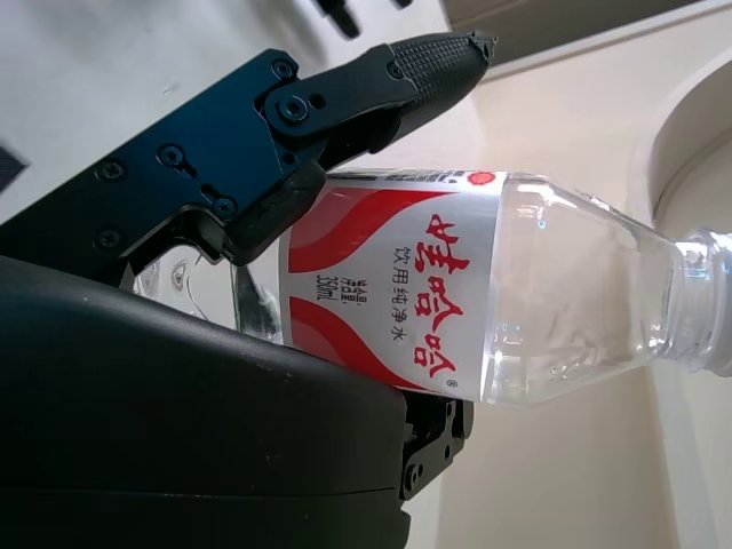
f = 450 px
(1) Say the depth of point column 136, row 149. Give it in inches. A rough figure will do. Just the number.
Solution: 3
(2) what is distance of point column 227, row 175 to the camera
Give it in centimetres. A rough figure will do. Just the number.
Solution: 8
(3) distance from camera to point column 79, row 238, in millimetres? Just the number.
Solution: 66
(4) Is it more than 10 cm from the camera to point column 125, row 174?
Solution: No.
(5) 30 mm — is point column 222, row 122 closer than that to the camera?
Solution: No.
